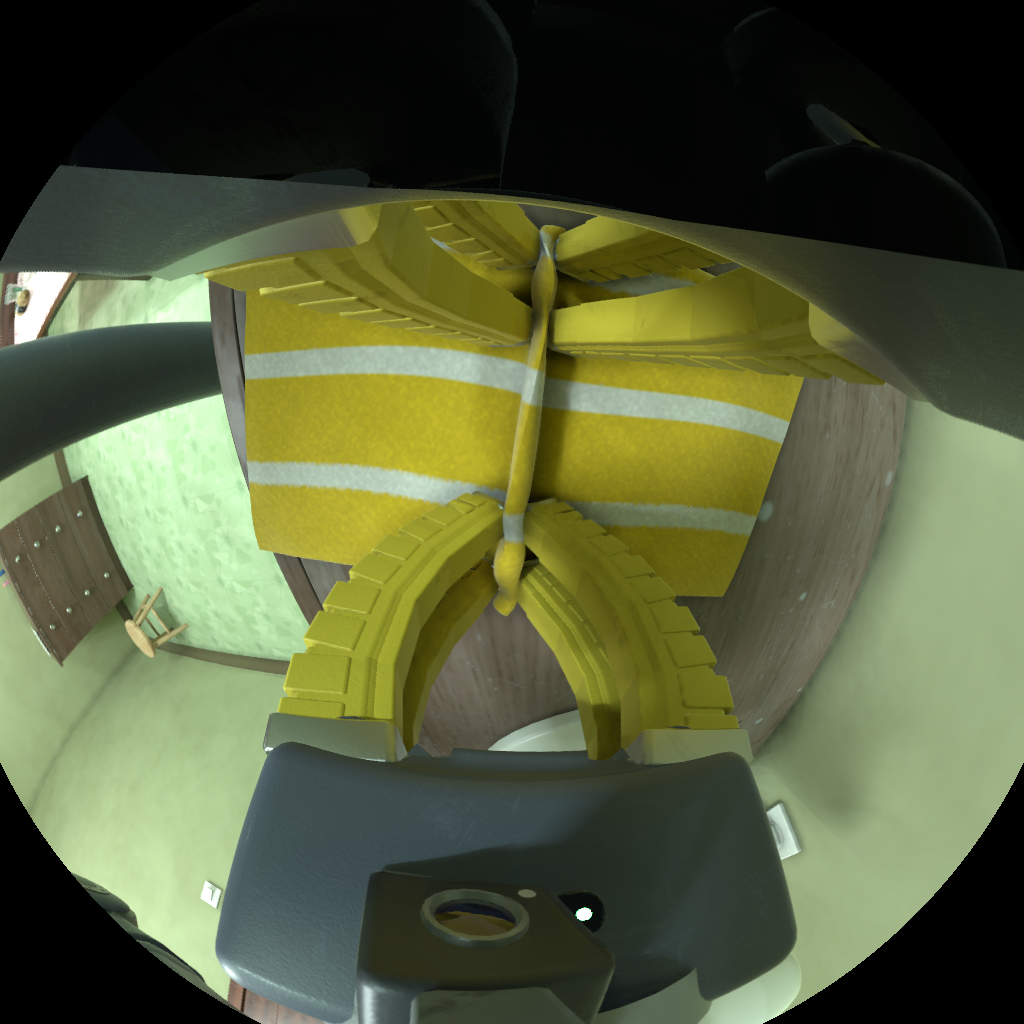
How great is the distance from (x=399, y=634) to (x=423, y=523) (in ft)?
0.151

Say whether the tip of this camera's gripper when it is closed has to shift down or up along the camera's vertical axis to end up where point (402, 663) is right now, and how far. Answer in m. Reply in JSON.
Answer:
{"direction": "down", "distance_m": 0.020}

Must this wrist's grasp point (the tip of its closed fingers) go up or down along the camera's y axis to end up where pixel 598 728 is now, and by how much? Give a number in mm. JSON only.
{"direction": "down", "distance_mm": 48}

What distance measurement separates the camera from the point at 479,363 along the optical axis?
0.386 feet

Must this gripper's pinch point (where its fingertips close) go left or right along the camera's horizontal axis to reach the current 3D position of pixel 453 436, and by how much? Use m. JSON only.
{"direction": "left", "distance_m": 0.021}

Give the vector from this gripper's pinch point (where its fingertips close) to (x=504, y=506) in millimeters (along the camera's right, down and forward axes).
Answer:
(-2, -16, -22)

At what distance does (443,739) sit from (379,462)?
0.221 metres

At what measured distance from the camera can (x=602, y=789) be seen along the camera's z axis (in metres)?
0.040

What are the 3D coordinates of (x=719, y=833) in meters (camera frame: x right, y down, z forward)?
(0.033, 0.051, 0.030)

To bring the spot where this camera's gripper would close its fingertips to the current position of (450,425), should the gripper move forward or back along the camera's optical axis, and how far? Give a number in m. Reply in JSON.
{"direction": "back", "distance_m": 0.019}

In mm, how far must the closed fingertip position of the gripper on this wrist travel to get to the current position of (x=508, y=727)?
160

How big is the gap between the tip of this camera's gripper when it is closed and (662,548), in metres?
0.073

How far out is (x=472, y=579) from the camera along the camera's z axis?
0.135 metres

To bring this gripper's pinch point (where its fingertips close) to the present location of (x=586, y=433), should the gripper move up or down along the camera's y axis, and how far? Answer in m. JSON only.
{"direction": "up", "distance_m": 0.045}

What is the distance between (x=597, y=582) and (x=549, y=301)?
0.287ft

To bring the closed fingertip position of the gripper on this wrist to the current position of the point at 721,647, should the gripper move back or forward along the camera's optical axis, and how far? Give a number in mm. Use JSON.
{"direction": "forward", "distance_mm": 44}

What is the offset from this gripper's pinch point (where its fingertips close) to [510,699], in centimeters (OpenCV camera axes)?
(0.0, 10.8, 5.5)

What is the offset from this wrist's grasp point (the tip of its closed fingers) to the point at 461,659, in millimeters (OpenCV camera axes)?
(-28, 70, 37)

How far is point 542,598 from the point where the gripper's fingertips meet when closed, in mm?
28

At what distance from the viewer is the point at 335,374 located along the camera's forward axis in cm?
11.6
